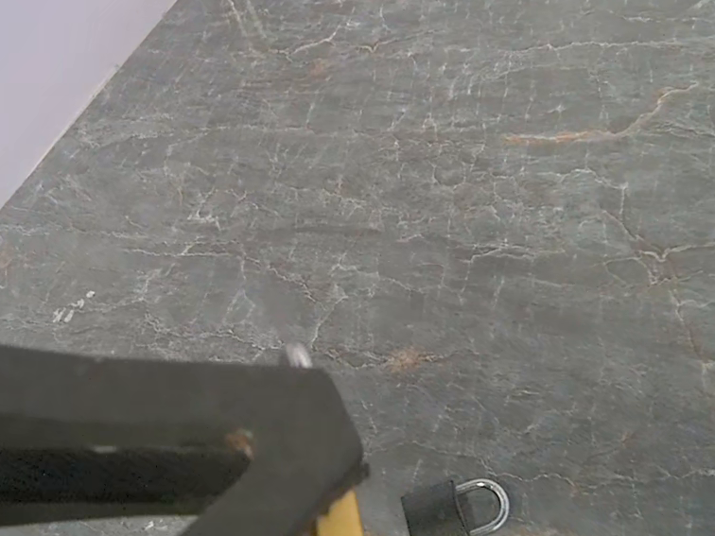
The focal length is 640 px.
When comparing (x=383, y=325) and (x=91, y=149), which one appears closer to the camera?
(x=383, y=325)

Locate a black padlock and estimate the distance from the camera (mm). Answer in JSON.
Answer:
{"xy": [446, 518], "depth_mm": 295}

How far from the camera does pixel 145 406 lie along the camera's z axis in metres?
0.08

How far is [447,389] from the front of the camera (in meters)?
0.35

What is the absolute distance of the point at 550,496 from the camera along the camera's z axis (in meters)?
0.30

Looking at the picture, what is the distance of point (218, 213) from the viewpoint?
1.602 feet

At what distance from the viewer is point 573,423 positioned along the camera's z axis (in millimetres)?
319

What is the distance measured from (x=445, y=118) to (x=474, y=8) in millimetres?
115

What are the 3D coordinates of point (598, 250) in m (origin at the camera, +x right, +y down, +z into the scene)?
(0.139, -0.008, 0.375)

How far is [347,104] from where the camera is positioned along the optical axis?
1.697ft

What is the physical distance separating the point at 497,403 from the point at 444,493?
60mm

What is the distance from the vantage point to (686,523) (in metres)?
0.28

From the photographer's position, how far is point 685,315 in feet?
1.10

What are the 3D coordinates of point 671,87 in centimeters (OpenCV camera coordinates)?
(20.2, -10.5, 43.0)

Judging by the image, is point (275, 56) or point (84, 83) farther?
point (84, 83)

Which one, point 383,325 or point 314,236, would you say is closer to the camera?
point 383,325

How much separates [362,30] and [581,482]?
399mm

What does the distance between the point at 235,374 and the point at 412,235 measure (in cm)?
33.8
